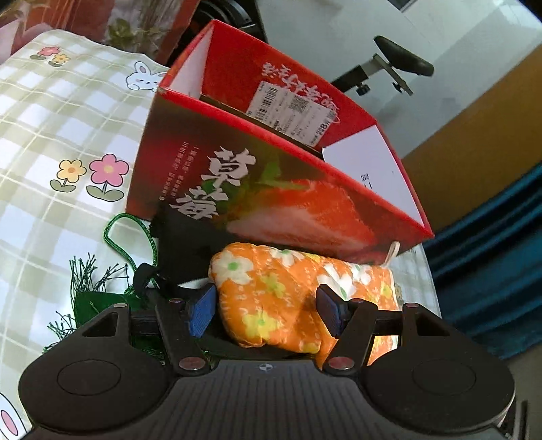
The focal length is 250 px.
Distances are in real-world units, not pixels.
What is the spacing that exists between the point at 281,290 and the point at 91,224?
0.16m

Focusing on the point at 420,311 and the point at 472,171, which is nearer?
the point at 420,311

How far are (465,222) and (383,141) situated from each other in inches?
23.81

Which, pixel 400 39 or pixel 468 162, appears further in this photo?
pixel 400 39

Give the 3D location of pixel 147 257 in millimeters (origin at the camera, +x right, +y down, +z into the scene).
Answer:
(-100, 24, 195)

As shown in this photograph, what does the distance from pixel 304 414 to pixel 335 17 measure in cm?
128.6

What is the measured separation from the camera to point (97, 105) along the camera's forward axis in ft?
0.75

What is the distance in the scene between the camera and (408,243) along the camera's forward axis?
26.1 centimetres

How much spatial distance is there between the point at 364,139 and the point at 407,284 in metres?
0.28

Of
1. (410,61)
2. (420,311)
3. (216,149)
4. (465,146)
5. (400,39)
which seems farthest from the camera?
(400,39)

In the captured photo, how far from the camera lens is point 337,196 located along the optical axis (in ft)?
0.62

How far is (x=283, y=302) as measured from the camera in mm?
151

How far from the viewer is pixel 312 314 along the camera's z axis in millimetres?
157

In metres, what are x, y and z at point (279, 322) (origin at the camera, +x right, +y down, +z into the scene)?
(0.007, 0.056, 0.143)

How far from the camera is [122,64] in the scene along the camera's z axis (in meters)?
0.29

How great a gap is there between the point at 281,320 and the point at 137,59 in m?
0.44

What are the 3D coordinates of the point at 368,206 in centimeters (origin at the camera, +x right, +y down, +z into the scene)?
(8.6, -1.8, 20.1)

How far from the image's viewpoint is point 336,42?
0.90 meters

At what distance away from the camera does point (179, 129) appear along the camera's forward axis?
133 millimetres

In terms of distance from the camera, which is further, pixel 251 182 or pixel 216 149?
pixel 251 182

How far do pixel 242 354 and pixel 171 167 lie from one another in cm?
13.2

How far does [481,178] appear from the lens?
57.3 cm

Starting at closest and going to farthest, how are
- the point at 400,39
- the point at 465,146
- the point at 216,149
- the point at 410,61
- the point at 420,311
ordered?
the point at 420,311 → the point at 216,149 → the point at 465,146 → the point at 410,61 → the point at 400,39
